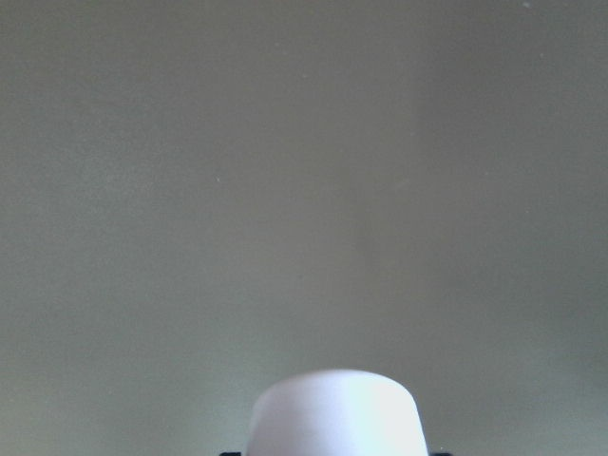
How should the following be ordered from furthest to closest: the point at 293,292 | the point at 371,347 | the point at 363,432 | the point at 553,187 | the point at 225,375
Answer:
1. the point at 225,375
2. the point at 371,347
3. the point at 293,292
4. the point at 553,187
5. the point at 363,432

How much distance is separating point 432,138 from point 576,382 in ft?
0.947

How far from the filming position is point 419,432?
5.93 inches

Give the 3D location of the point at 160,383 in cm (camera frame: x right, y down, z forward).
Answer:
(-11.5, 12.2, 35.2)

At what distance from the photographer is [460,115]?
0.172 meters

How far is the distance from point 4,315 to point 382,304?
241mm

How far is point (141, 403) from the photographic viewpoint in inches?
14.99

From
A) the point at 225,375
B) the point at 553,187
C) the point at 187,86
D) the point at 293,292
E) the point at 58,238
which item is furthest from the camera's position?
the point at 225,375

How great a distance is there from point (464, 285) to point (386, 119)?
12.8cm

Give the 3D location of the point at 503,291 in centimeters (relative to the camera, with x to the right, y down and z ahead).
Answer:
(11.8, 3.6, 26.1)

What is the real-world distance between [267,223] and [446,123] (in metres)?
0.095

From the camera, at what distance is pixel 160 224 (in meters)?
0.219

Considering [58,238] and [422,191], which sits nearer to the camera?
[422,191]

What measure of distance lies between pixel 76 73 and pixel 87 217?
0.258ft

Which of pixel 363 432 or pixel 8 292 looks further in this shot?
pixel 8 292

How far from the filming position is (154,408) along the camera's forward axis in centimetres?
38.7

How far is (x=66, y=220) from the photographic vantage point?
0.715 ft

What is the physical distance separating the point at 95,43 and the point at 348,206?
12.1cm

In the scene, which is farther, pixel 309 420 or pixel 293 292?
pixel 293 292

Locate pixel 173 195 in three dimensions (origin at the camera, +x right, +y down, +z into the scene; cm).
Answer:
(-6.1, -1.6, 20.5)

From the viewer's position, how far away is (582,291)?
0.260 m

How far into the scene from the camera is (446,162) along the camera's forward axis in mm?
189

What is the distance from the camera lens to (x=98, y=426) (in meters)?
0.417
